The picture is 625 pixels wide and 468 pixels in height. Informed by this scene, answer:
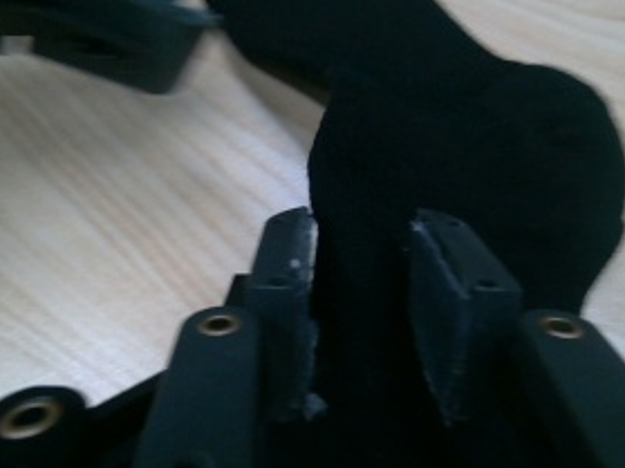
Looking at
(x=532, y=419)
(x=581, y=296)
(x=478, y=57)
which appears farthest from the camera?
(x=478, y=57)

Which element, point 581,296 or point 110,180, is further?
point 110,180

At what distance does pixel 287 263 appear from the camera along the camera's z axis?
8.2cm

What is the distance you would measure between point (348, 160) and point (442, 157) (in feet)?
0.085

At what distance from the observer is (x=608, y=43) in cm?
16.2

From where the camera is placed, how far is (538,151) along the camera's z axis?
0.130m

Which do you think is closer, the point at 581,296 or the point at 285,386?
the point at 285,386

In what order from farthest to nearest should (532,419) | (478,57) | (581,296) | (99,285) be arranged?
(478,57) > (99,285) > (581,296) > (532,419)

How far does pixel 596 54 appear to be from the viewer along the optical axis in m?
0.161

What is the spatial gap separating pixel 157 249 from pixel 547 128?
0.116m

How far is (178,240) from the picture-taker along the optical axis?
142mm

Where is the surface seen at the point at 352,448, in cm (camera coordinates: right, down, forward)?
(0.8, 4.1, 9.1)

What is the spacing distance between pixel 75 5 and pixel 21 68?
8.9cm

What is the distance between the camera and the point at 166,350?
4.97 inches

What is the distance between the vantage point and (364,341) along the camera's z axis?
9.9cm

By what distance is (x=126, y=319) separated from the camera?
0.432ft

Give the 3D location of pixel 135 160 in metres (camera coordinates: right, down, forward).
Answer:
(-0.057, -0.024, 0.157)

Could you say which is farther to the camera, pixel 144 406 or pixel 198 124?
pixel 198 124

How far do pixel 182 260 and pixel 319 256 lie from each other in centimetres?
4.6

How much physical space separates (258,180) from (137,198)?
1.48 inches

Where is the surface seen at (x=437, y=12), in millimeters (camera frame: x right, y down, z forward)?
(45, -79, 172)

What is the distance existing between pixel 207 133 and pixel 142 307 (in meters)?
0.061

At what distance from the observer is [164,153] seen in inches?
6.19
